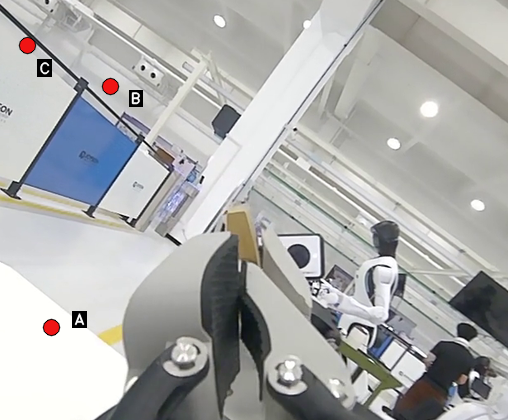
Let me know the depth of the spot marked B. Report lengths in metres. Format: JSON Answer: {"answer_m": 6.27}
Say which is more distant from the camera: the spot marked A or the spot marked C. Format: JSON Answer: {"answer": "spot marked C"}
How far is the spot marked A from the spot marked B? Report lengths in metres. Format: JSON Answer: {"answer_m": 6.32}
